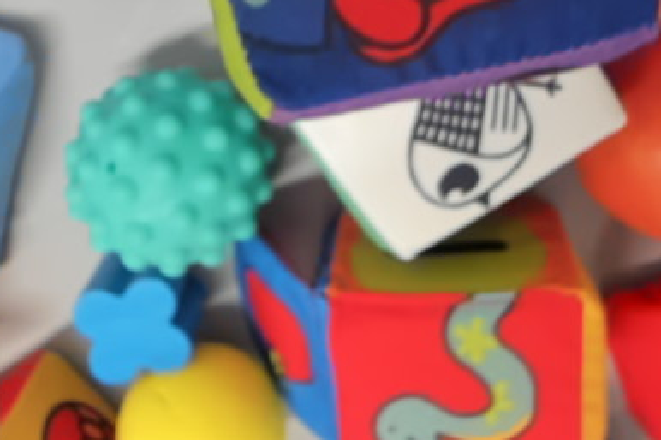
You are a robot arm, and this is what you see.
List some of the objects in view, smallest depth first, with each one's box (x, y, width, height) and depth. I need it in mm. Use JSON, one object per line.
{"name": "teal spiky ball", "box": [67, 70, 207, 207], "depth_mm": 262}
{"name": "blue flower-shaped toy", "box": [74, 255, 133, 130], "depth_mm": 303}

